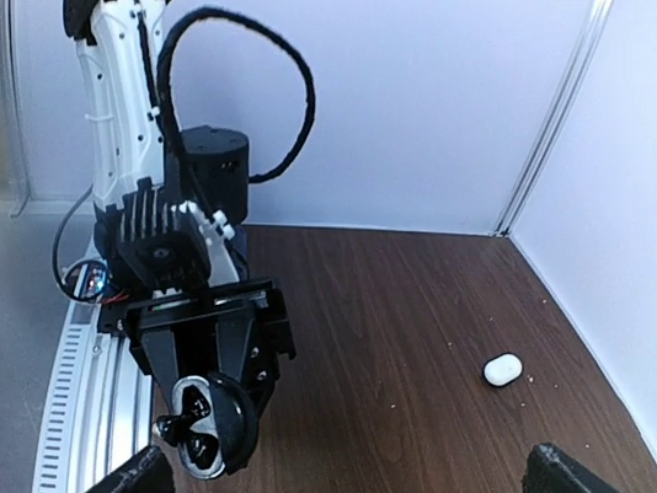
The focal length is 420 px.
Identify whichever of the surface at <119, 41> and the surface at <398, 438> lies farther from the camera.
surface at <398, 438>
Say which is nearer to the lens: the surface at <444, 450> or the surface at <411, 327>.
surface at <444, 450>
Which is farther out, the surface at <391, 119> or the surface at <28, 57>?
surface at <391, 119>
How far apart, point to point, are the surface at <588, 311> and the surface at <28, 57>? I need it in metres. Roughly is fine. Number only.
1.06
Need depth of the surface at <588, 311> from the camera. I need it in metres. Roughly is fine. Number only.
0.68
